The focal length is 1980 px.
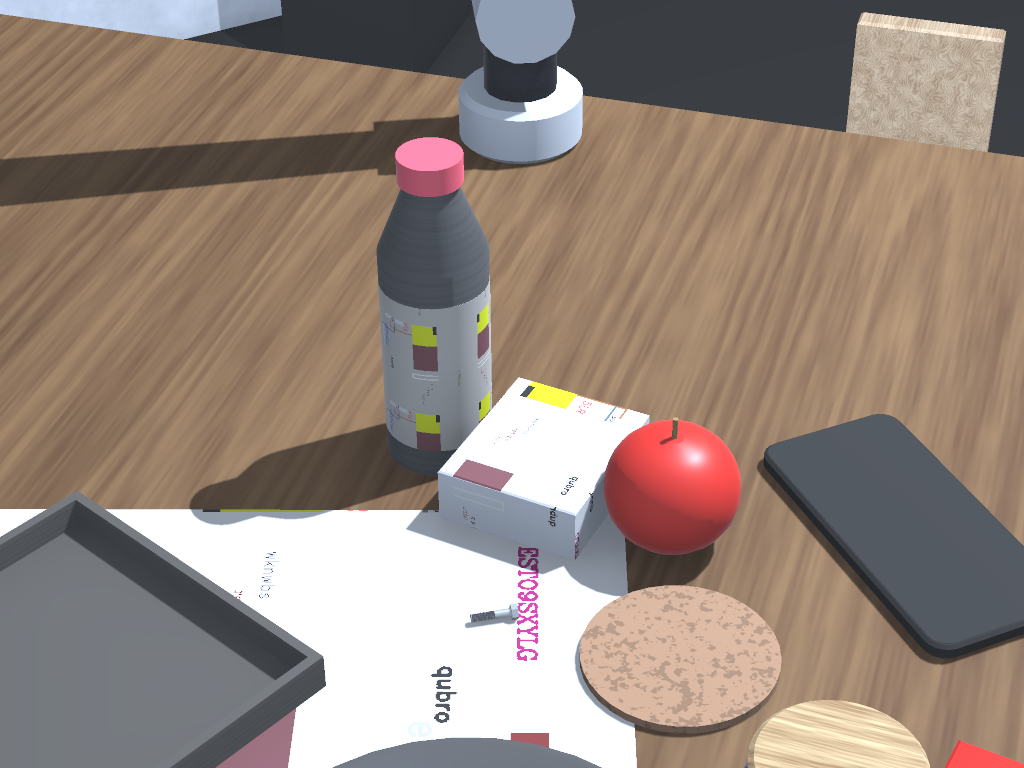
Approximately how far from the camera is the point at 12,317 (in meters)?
1.059

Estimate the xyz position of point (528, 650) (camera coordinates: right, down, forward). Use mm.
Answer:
(7, 114, 851)

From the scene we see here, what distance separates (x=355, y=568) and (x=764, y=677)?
0.191 m

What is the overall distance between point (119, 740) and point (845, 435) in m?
0.374

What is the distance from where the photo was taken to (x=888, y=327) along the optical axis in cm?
104.6

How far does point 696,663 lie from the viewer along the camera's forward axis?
838 millimetres

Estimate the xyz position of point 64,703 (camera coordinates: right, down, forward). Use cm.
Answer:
(-18.6, 13.3, 82.3)

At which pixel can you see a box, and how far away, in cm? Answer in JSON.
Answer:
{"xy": [536, 468], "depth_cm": 90.7}

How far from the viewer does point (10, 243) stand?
1.119 m

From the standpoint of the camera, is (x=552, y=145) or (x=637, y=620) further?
(x=552, y=145)

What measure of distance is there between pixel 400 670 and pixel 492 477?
0.349 ft

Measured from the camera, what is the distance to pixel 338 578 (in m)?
0.889

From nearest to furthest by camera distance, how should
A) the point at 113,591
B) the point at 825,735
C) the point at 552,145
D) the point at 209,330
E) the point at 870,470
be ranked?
the point at 825,735
the point at 113,591
the point at 870,470
the point at 209,330
the point at 552,145

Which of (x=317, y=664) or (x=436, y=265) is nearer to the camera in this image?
(x=317, y=664)

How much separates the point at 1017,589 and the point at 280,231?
0.472 meters

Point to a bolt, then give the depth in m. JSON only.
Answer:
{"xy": [496, 614], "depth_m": 0.863}

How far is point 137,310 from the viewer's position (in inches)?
41.88

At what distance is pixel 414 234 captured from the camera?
878mm

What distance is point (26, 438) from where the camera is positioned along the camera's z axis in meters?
0.974
